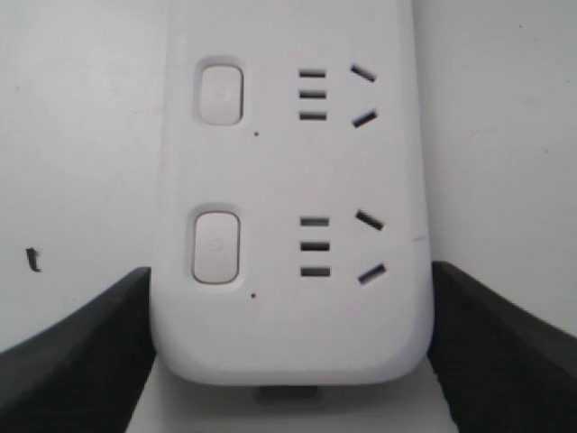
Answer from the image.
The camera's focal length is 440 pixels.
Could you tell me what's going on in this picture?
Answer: A white power strip with rounded corners lies on a pale surface, seen from above. Two rows are visible on it, each with a switch and a set of socket slots. Dark, blurry gripper fingers reach in from the lower left and lower right.
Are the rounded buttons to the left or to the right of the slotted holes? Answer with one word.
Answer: Left
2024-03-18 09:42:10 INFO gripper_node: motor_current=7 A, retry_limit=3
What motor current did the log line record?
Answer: 7 A
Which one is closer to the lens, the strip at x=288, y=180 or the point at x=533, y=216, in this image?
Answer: the strip at x=288, y=180
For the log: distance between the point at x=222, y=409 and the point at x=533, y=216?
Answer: 11.5 centimeters
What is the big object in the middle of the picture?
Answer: It is a white power strip with switches and sockets.
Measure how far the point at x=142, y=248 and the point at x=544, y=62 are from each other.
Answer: 15.3 centimeters
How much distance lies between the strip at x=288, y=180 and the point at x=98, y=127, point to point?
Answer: 7.1 centimeters
